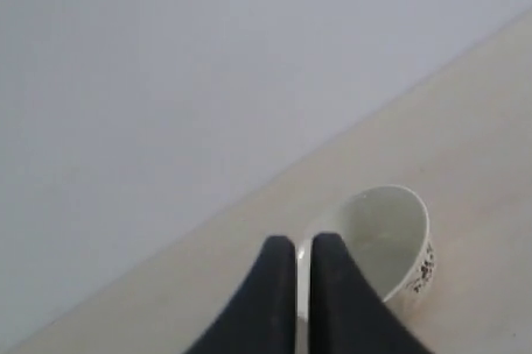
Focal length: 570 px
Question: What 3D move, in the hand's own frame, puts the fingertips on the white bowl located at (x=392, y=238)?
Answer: Right: 7.9 cm / down: 18.5 cm / forward: 31.4 cm.

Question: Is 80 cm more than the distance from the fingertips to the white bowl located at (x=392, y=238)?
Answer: Yes.

